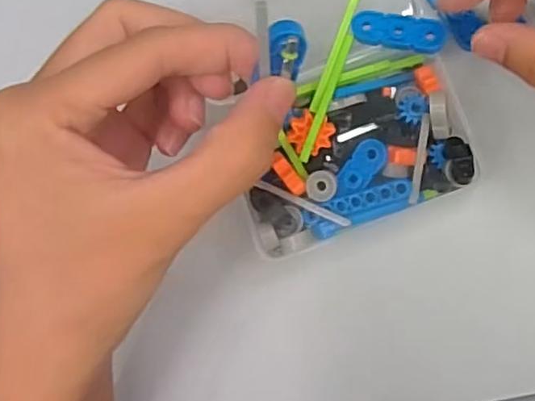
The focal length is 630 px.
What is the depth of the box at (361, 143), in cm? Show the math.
Endpoints: (248, 200), (460, 119)
Actual size ≈ 9.5 cm
Apparent size = √((460 - 248)² + (200 - 119)²) = 227 px
Distance from the camera = focal length × actual size / apparent size = 630 × 9.5 / 227 = 26.4 cm
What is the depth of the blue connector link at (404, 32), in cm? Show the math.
Endpoints: (351, 26), (447, 38)
Actual size ≈ 3.8 cm
Apparent size = √((447 - 351)² + (38 - 26)²) = 97 px
Distance from the camera = focal length × actual size / apparent size = 630 × 3.8 / 97 = 24.7 cm
